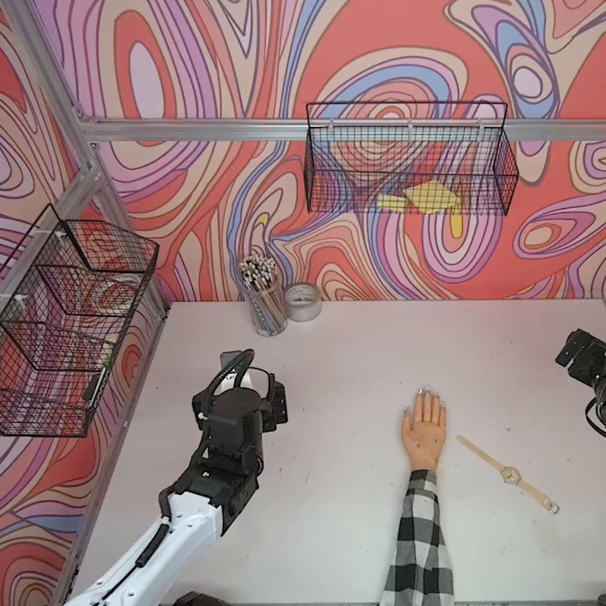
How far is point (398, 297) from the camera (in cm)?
126.3
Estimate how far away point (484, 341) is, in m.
1.17
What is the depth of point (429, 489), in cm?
86.9
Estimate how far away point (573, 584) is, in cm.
81.9
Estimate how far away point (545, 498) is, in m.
0.91
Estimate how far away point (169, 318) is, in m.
1.22
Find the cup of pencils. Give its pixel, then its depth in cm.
(263, 284), 104.1 cm
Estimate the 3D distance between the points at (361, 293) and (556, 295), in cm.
50.8
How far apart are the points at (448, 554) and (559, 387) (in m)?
0.45
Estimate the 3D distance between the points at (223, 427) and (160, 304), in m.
0.75
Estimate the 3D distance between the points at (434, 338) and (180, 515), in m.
0.88
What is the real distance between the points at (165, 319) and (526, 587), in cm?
99.6
